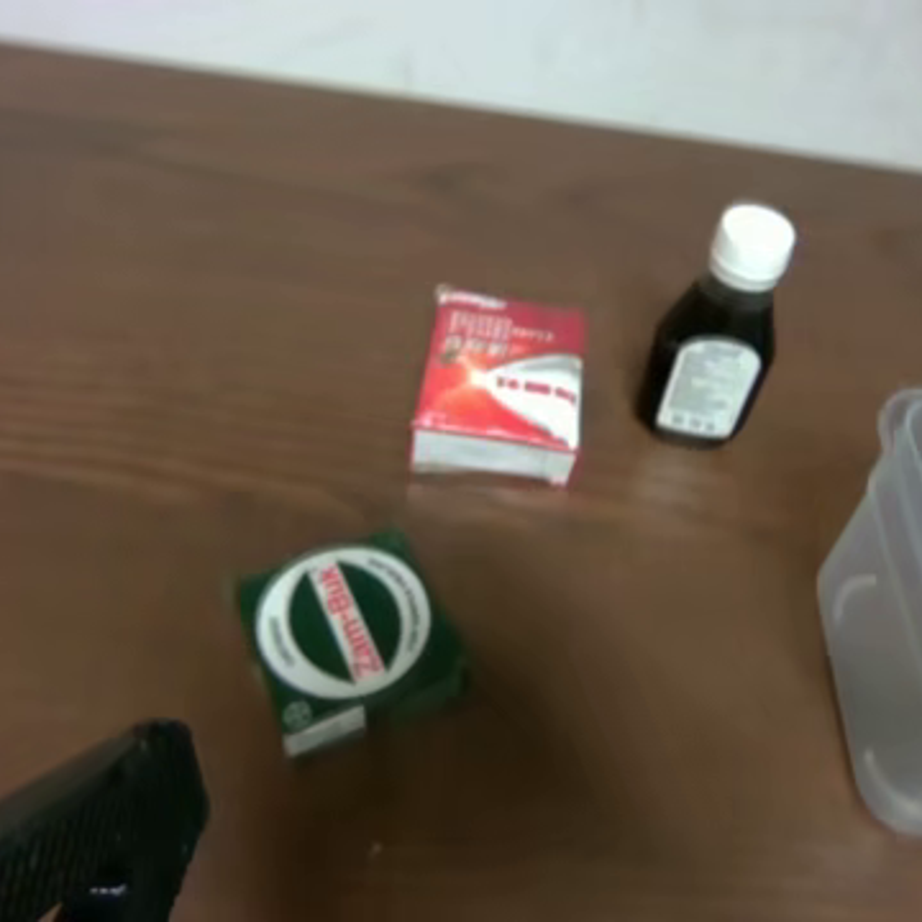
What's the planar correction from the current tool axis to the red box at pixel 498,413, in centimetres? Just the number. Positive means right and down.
-3.2, 6.2
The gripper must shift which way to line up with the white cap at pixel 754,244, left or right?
right
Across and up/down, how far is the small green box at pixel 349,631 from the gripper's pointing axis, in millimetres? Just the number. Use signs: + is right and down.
-75, 101
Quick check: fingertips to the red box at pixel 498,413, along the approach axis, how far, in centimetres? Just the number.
24.9
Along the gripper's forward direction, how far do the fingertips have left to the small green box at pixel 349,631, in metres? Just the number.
0.154
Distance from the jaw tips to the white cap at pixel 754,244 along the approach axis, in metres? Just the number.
0.251
